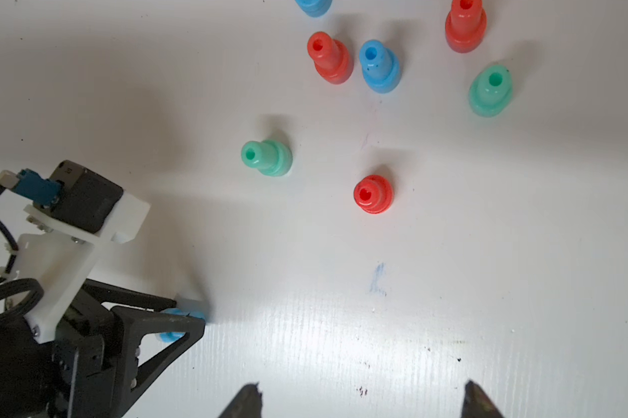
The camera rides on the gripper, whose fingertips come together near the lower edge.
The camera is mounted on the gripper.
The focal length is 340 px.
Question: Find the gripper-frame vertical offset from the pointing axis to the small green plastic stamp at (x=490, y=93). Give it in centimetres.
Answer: Go 5.9 cm up.

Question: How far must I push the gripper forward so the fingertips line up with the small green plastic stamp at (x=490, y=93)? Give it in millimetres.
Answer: Estimated 145 mm.

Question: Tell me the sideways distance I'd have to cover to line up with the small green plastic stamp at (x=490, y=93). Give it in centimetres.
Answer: Approximately 7.5 cm to the right.

